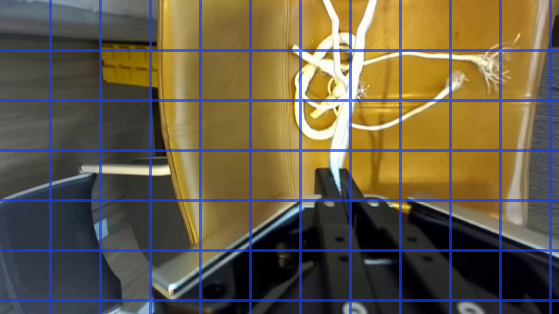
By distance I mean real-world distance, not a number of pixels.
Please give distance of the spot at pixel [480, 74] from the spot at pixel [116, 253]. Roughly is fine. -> I'd say 155 centimetres.
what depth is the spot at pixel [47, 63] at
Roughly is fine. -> Approximately 108 centimetres.
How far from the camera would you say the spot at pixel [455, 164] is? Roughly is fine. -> Estimated at 56 centimetres.
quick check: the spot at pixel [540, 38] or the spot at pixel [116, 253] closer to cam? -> Should be the spot at pixel [540, 38].
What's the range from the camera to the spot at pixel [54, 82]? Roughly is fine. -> About 111 centimetres from the camera.
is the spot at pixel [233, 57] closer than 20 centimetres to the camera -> Nope
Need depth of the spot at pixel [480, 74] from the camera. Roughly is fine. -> The camera is 51 centimetres from the spot at pixel [480, 74].
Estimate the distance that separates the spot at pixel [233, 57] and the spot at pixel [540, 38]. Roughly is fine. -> approx 46 centimetres
